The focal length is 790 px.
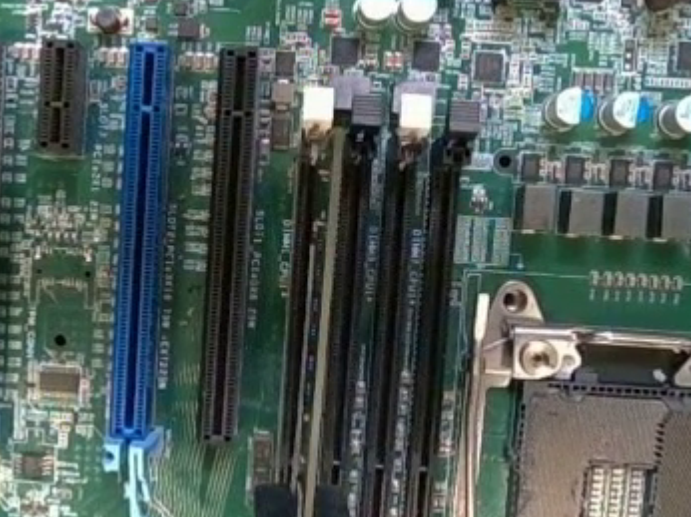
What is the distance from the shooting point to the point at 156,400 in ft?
0.602

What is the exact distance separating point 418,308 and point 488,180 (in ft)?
0.111

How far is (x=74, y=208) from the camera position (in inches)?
7.09

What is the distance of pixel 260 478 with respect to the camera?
0.187m

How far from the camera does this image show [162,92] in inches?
6.78

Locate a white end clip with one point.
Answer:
[320,106]

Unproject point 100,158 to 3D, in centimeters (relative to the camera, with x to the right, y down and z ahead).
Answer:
(-5.8, -2.4, 18.0)

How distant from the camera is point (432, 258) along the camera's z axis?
0.608ft

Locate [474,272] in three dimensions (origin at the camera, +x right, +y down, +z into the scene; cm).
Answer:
(2.9, 0.3, 19.0)

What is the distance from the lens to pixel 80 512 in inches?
7.18

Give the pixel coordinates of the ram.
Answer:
(320, 400)

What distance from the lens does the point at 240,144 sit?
0.175 metres

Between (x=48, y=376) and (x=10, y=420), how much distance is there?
15 millimetres

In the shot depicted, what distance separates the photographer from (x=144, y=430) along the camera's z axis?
0.570 feet

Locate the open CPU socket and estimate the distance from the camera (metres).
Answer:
[618,478], 0.193 metres

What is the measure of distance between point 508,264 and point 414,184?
0.096 ft

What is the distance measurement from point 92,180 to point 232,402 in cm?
6.2
